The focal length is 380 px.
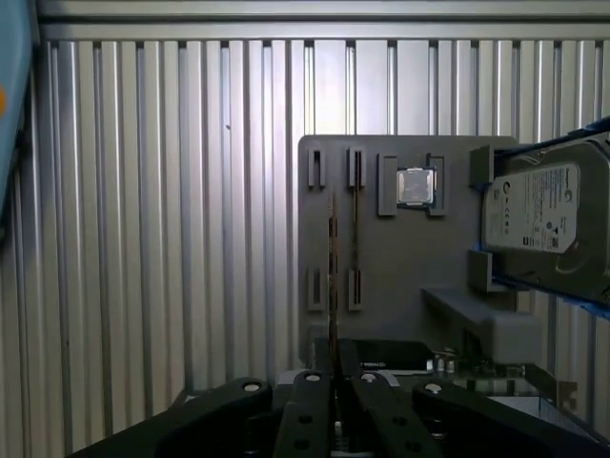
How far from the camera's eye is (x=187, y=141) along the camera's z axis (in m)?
0.352

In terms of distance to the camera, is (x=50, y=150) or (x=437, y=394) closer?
(x=437, y=394)

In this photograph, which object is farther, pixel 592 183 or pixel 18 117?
pixel 18 117

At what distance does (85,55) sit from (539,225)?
1.352 feet

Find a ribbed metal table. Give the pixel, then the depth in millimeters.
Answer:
(171, 239), 355 millimeters

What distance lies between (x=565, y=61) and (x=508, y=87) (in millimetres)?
59

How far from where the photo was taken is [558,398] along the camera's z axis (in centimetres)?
23.8

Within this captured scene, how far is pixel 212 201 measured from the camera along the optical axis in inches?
13.95

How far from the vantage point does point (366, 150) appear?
13.57 inches

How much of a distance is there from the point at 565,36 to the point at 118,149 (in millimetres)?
434

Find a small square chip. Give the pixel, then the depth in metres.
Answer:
[415,186], 0.339 metres

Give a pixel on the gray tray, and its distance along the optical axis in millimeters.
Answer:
(382,316), 352 millimeters

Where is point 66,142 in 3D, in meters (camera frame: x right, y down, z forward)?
(-0.225, -0.085, 0.350)

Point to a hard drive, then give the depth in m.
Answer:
[544,214], 0.260 m

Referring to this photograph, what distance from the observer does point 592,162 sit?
219 mm

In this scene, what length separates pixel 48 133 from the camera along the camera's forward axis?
349mm

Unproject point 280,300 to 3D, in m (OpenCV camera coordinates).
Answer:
(-0.024, 0.063, 0.359)

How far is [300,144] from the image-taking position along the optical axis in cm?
34.8

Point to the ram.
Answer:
(331, 266)

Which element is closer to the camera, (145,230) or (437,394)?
(437,394)

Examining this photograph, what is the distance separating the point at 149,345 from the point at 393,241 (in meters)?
0.254

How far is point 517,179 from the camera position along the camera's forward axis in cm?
29.0
